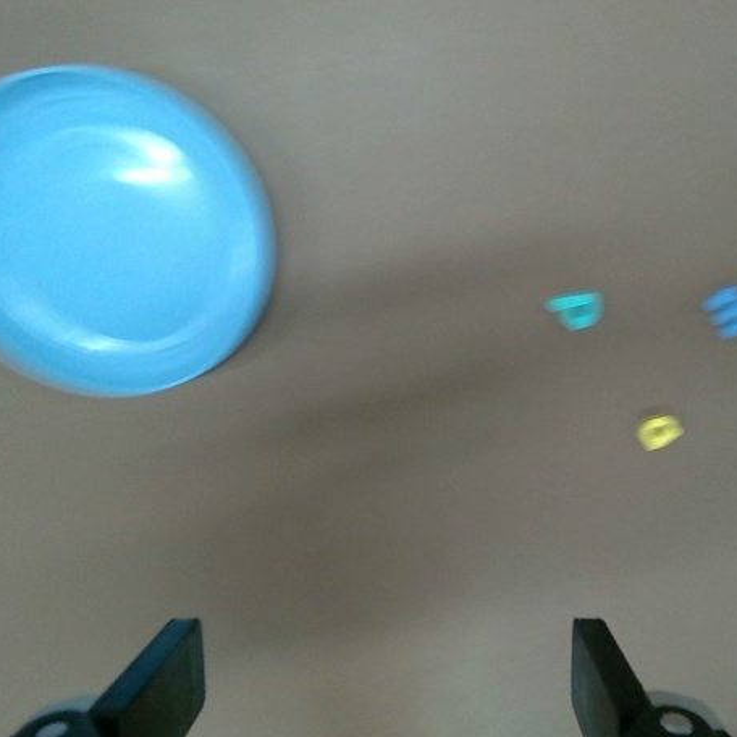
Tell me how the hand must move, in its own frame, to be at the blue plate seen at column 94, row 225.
20.5 cm to the left; 15.0 cm up; 25.0 cm forward.
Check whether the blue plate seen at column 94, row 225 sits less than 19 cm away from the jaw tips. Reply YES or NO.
NO.
